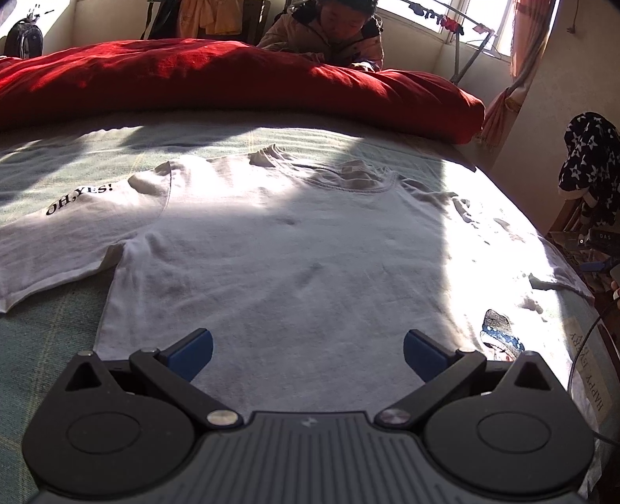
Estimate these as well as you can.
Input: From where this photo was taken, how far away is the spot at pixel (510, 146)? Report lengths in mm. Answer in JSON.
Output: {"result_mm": 1391}
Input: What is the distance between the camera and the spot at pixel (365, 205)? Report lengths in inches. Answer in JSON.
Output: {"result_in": 13.0}
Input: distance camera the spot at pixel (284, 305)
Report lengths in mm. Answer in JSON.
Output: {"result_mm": 205}
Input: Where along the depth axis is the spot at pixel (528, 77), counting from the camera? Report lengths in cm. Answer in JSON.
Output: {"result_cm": 116.2}
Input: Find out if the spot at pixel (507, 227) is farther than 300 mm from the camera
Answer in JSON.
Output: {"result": true}
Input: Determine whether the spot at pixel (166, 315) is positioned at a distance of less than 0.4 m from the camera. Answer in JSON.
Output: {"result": true}
